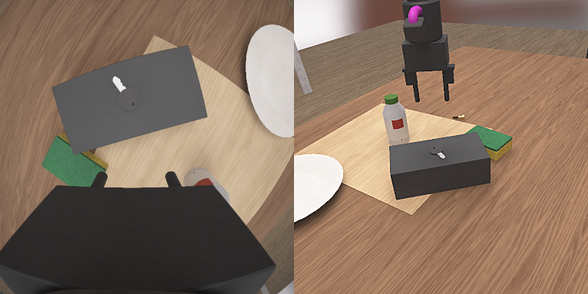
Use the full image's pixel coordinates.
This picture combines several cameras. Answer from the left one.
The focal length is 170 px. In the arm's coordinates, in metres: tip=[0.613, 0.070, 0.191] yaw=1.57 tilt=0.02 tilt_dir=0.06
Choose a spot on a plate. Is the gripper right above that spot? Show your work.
Plate: pixel (280, 80)
Going straight down, the gripper lands at: (137, 140)
Gap right in the image: about 0.282 m
Gap up in the image: about 0.123 m
Image right, in the arm's axes = (cos(yaw), sin(yaw)) = (cos(1.57), sin(1.57)) = (0.001, 1.000)
Image up, in the arm's axes = (-sin(yaw), cos(yaw)) = (-1.000, 0.001)
Move = gap right * image right + gap up * image up = 0.282 * (0.001, 1.000) + 0.123 * (-1.000, 0.001) = (-0.123, 0.282) m
Goal = tip + move = (0.613, 0.070) + (-0.123, 0.282) = (0.490, 0.352) m
Distance to move = sqrt((-0.123)^2 + 0.282^2) = 0.308 m
Lined up (within 0.02 m)? 0.308 >= 0.02, so no
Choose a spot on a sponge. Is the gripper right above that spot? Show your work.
Sponge: pixel (71, 164)
Going straight down, the gripper lands at: (137, 140)
Gap right in the image: about -0.103 m
Gap up in the image: about -0.031 m
Image right, in the arm's axes = (cos(yaw), sin(yaw)) = (cos(1.57), sin(1.57)) = (0.001, 1.000)
Image up, in the arm's axes = (-sin(yaw), cos(yaw)) = (-1.000, 0.001)
Move = gap right * image right + gap up * image up = -0.103 * (0.001, 1.000) + (-0.031) * (-1.000, 0.001) = (0.031, -0.103) m
Goal = tip + move = (0.613, 0.070) + (0.031, -0.103) = (0.644, -0.033) m
Distance to move = sqrt(0.031^2 + (-0.103)^2) = 0.108 m
Lined up (within 0.02 m)? 0.108 >= 0.02, so no
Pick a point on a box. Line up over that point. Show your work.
Box: pixel (155, 110)
Going straight down, the gripper lands at: (137, 140)
Gap right in the image: about 0.023 m
Gap up in the image: about 0.051 m
Image right, in the arm's axes = (cos(yaw), sin(yaw)) = (cos(1.57), sin(1.57)) = (0.001, 1.000)
Image up, in the arm's axes = (-sin(yaw), cos(yaw)) = (-1.000, 0.001)
Move = gap right * image right + gap up * image up = 0.023 * (0.001, 1.000) + 0.051 * (-1.000, 0.001) = (-0.051, 0.023) m
Goal = tip + move = (0.613, 0.070) + (-0.051, 0.023) = (0.562, 0.093) m
Distance to move = sqrt((-0.051)^2 + 0.023^2) = 0.056 m
Lined up already (within 0.02 m)? 0.056 >= 0.02, so no
